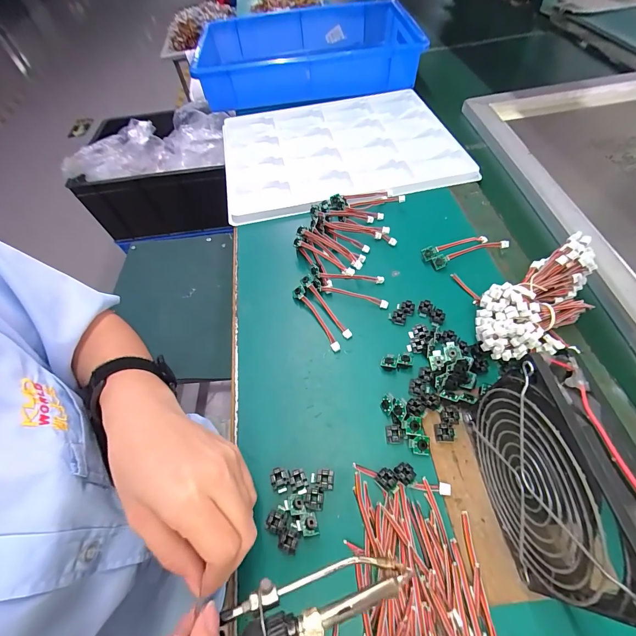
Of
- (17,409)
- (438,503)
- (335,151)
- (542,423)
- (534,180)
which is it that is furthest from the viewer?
(335,151)

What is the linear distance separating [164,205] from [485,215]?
3.042ft

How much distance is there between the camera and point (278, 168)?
51.7 cm

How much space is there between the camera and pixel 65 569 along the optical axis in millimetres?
194

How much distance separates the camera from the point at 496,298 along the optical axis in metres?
0.296

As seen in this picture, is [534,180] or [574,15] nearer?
[534,180]

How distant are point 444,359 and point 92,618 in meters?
0.328

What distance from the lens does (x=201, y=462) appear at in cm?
18.9

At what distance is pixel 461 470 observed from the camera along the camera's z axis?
10.15 inches

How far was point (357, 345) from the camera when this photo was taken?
327 mm

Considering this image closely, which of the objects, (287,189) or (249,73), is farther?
(249,73)

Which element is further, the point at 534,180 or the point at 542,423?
the point at 534,180

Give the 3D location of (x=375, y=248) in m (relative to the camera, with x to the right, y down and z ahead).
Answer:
(0.073, -0.088, 0.402)

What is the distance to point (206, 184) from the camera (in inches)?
36.95

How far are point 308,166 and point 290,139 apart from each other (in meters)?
0.063

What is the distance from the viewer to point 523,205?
0.426 metres

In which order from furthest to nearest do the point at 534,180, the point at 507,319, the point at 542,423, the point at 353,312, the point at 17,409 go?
the point at 534,180
the point at 353,312
the point at 507,319
the point at 17,409
the point at 542,423

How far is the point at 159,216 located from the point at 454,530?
109.8 cm

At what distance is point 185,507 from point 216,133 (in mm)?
1107

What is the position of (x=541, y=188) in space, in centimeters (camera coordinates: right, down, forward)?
(29.2, -16.9, 41.6)

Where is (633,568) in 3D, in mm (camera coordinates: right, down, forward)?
(134, 107, 135)

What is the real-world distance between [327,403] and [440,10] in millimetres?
1432

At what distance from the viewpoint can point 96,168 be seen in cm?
94.2
